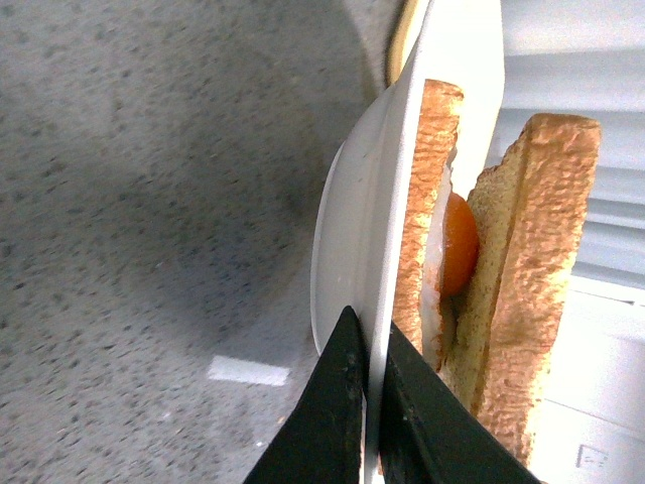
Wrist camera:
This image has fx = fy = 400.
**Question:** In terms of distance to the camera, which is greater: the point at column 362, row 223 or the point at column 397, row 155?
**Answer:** the point at column 362, row 223

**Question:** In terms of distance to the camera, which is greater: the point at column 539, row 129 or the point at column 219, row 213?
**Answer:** the point at column 219, row 213

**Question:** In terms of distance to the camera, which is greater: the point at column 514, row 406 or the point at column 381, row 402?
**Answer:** the point at column 514, row 406

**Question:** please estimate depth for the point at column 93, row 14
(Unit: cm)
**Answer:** 10.7 cm

